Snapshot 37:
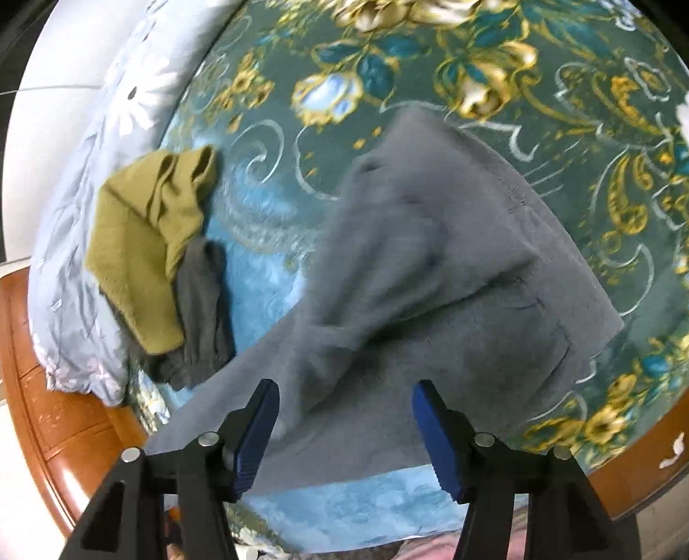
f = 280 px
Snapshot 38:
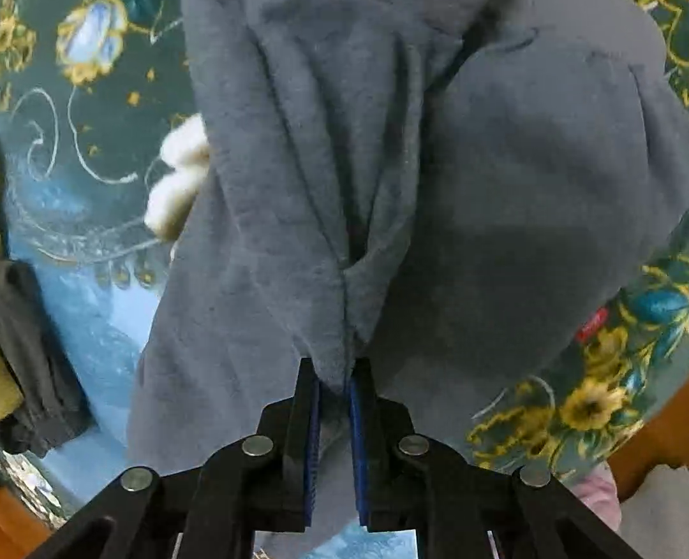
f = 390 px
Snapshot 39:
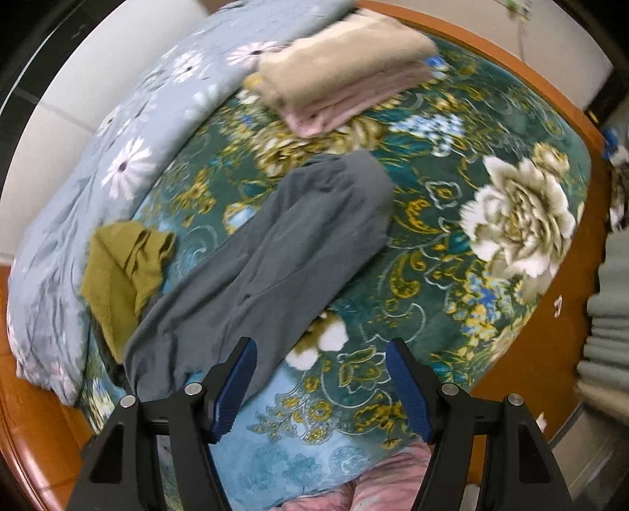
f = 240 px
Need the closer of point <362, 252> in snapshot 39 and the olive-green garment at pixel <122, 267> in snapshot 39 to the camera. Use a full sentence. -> From the camera's viewpoint, the closer of point <362, 252> in snapshot 39 and the olive-green garment at pixel <122, 267> in snapshot 39 is point <362, 252> in snapshot 39.
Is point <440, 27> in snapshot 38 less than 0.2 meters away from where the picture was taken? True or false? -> true
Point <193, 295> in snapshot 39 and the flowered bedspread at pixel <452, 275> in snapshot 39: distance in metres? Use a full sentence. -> The distance separating point <193, 295> in snapshot 39 and the flowered bedspread at pixel <452, 275> in snapshot 39 is roughly 0.425 meters.
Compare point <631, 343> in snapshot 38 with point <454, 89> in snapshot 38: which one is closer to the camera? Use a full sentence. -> Checking point <631, 343> in snapshot 38 against point <454, 89> in snapshot 38, the one with less depth is point <454, 89> in snapshot 38.
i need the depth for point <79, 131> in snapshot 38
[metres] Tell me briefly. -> Point <79, 131> in snapshot 38 is at a depth of 0.213 meters.
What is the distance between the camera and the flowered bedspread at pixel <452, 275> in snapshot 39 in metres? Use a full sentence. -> From the lens, the flowered bedspread at pixel <452, 275> in snapshot 39 is about 0.294 meters away.
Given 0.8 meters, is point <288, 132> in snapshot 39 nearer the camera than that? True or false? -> true
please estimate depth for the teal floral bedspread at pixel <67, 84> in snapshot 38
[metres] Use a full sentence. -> The teal floral bedspread at pixel <67, 84> in snapshot 38 is at a depth of 0.203 meters.
